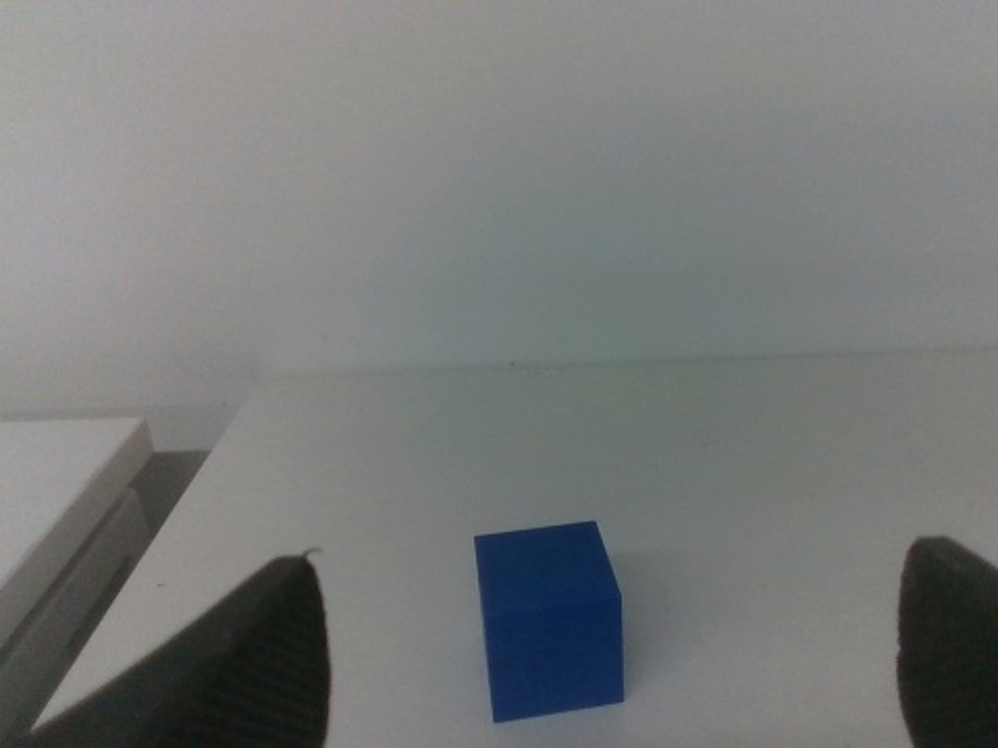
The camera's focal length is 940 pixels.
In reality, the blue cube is 0.047 m wide.
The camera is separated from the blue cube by 0.328 m.
